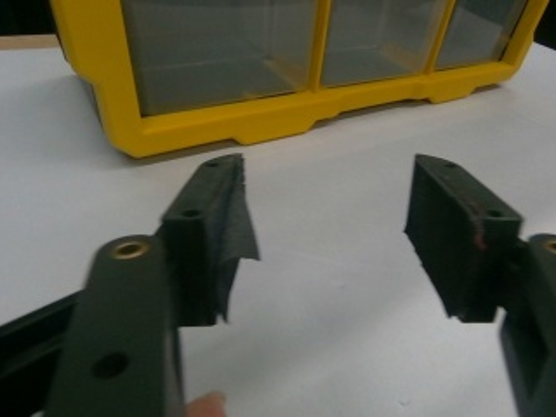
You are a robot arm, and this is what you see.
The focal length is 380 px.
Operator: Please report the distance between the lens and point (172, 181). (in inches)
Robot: 8.7 inches, roughly.
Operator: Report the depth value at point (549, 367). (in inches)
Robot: The depth is 2.2 inches.
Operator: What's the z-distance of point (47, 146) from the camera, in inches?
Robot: It's 9.3 inches away.
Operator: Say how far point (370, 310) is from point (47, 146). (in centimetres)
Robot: Roughly 20.8 centimetres.
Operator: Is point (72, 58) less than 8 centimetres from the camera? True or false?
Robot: False
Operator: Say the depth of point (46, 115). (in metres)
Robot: It's roughly 0.262 metres from the lens.
